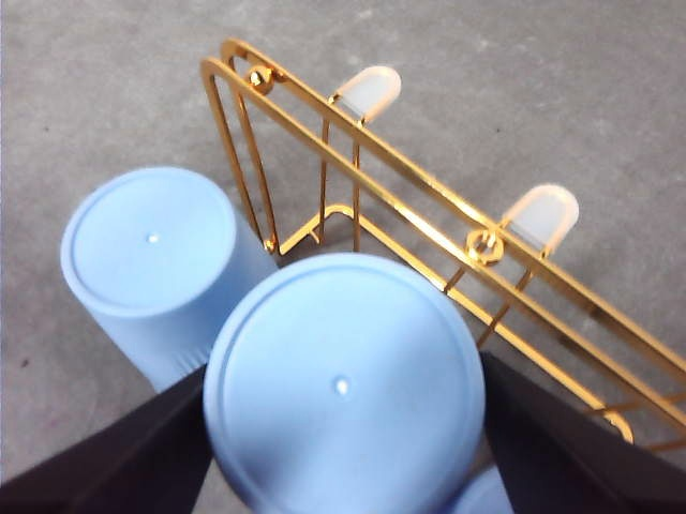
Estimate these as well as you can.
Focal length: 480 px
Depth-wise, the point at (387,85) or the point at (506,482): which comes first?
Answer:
point at (506,482)
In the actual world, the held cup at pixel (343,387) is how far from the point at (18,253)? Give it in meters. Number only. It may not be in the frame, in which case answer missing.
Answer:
0.312
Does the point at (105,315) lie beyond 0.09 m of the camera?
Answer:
yep
